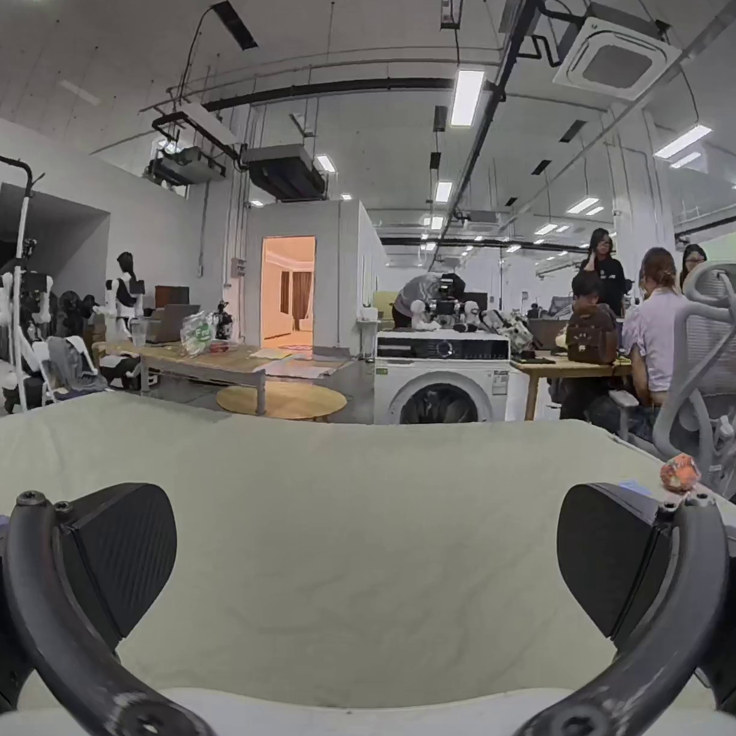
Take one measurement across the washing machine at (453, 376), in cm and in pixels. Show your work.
Physical size ~ 57.9 cm
Edge pixels: (374, 376), (508, 376)
Size in the image = 508 - 374 = 134 px
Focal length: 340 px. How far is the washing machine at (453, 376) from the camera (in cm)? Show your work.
Depth = focal length * physical size / size in the image = 340 * 57.9 / 134 = 146.9 cm
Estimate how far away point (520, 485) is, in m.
0.652
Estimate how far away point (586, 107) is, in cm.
512.3
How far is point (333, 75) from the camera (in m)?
5.019
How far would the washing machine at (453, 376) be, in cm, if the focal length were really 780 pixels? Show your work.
Depth = focal length * physical size / size in the image = 780 * 57.9 / 134 = 337.0 cm
